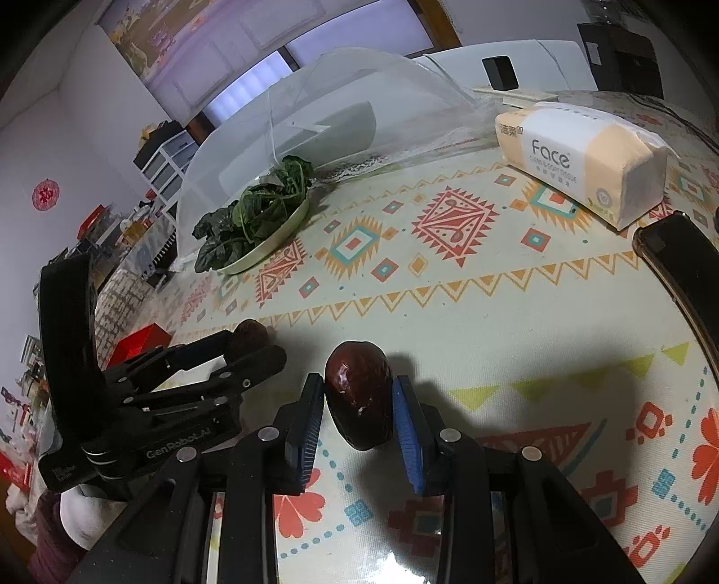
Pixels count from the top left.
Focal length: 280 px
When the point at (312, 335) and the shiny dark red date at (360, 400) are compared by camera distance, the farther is the point at (312, 335).
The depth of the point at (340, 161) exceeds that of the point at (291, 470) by two hundred sixty-five millimetres.
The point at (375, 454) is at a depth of one hundred twenty-four millimetres.
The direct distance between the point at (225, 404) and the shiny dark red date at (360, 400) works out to sixty millimetres.
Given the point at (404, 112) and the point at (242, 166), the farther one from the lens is the point at (242, 166).
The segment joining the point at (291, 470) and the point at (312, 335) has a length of one hundred thirty-four millimetres.
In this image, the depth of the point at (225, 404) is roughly one hundred eight millimetres.
